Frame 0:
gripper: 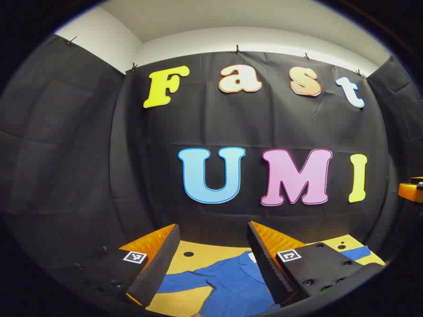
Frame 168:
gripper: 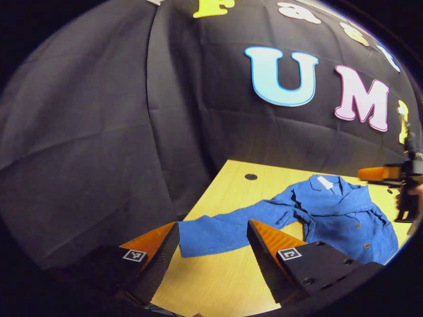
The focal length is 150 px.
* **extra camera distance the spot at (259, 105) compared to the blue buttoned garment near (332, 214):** 244mm
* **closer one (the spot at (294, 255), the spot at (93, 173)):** the spot at (294, 255)
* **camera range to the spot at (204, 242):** 306mm
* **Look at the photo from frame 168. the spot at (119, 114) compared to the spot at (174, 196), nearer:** the spot at (119, 114)
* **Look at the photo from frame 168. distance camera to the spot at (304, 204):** 412mm
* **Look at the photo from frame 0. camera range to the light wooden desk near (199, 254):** 659mm
